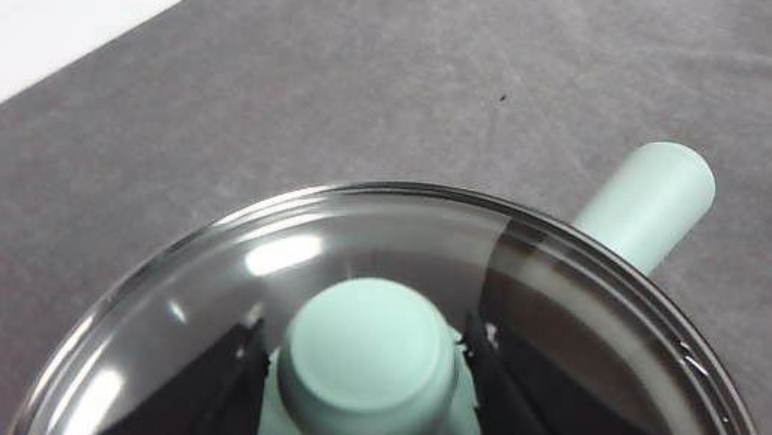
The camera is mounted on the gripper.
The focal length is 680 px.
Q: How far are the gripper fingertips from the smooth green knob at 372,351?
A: 0.8 centimetres
